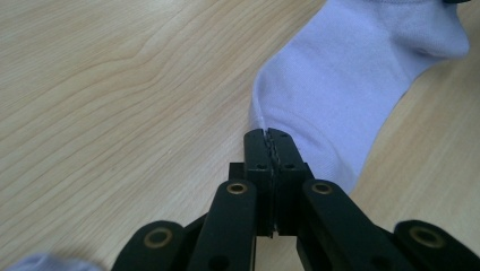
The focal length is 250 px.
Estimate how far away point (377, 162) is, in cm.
15.1
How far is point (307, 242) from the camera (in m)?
0.072
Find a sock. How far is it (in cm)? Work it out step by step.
Pixel: (334, 81)
Edges: (305, 26), (396, 102)
Size in the image = √((396 - 305)² + (102 - 26)²) = 119 px
Actual size ≈ 8.2 cm
Depth = focal length × actual size / size in the image = 250 × 8.2 / 119 = 17.2 cm
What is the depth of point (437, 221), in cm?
13.7
